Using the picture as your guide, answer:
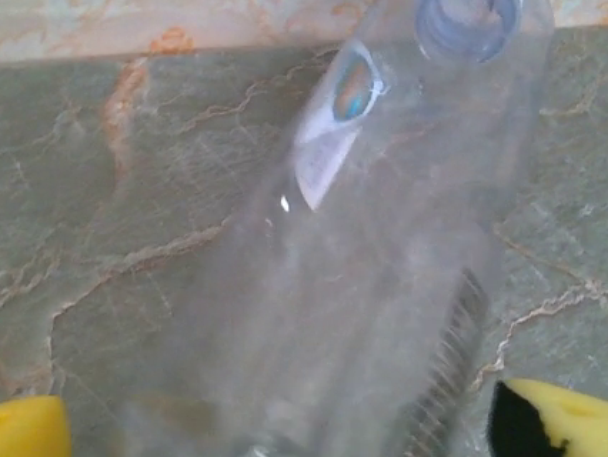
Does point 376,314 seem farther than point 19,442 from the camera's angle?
Yes

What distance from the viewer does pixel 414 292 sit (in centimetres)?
16.0

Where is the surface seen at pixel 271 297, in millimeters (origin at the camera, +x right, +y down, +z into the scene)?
(-8, 17, 143)

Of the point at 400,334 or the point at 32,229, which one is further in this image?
the point at 400,334

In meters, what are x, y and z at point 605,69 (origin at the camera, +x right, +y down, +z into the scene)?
(0.132, -0.070, 0.250)

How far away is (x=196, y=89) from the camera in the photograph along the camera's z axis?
0.164 meters

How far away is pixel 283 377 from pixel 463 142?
104 millimetres

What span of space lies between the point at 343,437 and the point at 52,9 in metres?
0.132

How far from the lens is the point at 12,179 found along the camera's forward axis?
131 millimetres

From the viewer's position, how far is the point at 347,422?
136 mm

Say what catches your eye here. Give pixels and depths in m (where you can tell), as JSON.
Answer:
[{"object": "clear bottle", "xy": [348, 284]}, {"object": "small blue-and-white label", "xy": [343, 107], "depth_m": 0.176}]

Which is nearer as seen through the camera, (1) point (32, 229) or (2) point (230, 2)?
(1) point (32, 229)

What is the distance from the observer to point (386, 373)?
0.477 ft

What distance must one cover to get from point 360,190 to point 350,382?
0.180ft

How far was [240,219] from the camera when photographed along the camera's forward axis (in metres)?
0.150

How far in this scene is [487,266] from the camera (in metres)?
0.174

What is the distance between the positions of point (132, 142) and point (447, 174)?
0.099 m

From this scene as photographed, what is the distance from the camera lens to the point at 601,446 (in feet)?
0.231
